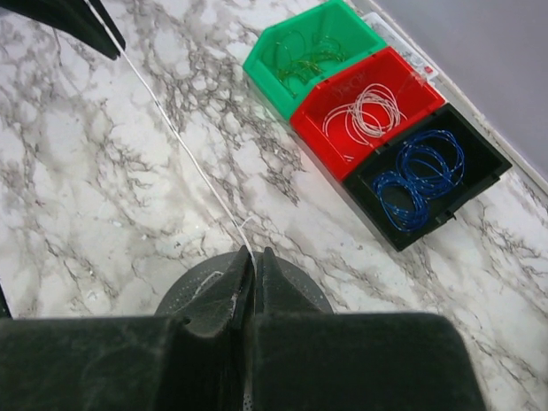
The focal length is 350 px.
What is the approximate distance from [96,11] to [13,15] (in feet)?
1.897

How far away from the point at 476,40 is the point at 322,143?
305 millimetres

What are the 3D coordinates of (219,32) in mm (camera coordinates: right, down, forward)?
(-95, -303, 607)

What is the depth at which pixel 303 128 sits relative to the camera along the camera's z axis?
0.500 metres

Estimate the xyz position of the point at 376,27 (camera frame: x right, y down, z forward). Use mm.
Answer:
(188, -324, 632)

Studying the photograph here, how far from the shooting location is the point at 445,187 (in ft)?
1.646

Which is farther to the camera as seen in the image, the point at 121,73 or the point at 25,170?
the point at 121,73

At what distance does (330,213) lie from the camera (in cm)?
48.9

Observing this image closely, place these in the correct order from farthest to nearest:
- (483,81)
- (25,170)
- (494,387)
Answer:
(483,81)
(25,170)
(494,387)

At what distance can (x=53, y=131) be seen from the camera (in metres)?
0.512

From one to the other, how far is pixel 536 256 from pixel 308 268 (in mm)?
328

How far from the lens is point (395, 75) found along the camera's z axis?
515mm

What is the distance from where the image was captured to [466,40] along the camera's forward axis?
0.549 metres

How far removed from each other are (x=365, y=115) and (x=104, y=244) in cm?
42.5

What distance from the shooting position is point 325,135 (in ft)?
1.729

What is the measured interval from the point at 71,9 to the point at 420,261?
45.7cm

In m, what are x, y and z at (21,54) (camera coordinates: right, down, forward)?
(-0.412, -0.246, 0.563)

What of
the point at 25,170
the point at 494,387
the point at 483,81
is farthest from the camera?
the point at 483,81

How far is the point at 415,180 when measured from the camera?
0.500 metres

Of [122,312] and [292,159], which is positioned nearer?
[122,312]

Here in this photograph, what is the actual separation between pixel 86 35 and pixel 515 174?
0.590 meters

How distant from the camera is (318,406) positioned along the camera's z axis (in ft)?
0.094

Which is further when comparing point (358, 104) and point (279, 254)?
point (358, 104)
